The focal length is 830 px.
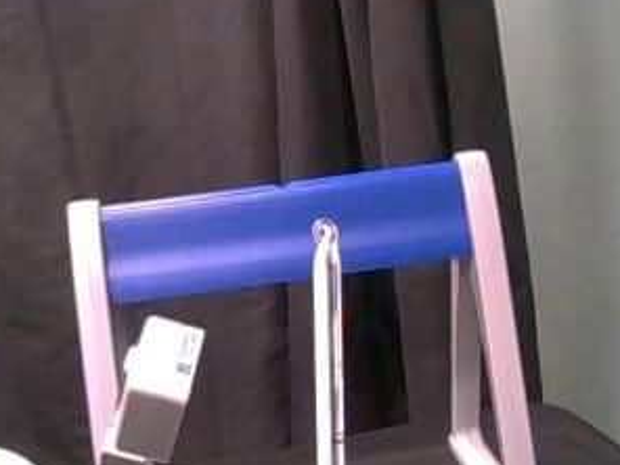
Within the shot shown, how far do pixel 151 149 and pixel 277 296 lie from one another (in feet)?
0.986

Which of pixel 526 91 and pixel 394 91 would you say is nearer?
pixel 394 91

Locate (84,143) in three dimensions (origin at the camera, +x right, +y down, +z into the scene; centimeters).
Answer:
(-34.5, -13.6, 125.0)

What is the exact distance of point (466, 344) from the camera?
670 millimetres

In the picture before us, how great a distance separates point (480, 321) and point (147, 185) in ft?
2.525

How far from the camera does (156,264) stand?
56.4 cm

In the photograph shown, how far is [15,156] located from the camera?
1268 mm

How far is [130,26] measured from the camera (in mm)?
1212

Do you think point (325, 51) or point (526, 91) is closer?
point (325, 51)

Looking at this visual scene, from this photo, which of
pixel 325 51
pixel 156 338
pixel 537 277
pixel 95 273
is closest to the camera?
pixel 156 338

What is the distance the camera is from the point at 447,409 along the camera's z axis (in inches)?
37.17

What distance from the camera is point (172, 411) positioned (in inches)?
11.90

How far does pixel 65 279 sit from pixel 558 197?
787 mm

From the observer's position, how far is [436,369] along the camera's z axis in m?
0.958

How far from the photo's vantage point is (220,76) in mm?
1177

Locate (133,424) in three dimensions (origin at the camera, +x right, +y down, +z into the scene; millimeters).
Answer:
(-67, 72, 308)

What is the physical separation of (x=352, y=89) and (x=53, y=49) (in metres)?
0.478

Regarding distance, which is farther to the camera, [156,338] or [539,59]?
[539,59]

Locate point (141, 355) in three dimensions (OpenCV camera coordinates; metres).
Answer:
(-0.064, 0.046, 0.310)

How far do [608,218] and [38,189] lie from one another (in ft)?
2.794

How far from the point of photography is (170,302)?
121.3 centimetres

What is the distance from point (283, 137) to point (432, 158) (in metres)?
0.258

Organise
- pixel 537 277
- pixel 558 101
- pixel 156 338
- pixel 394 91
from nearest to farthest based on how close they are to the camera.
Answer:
pixel 156 338 → pixel 394 91 → pixel 558 101 → pixel 537 277
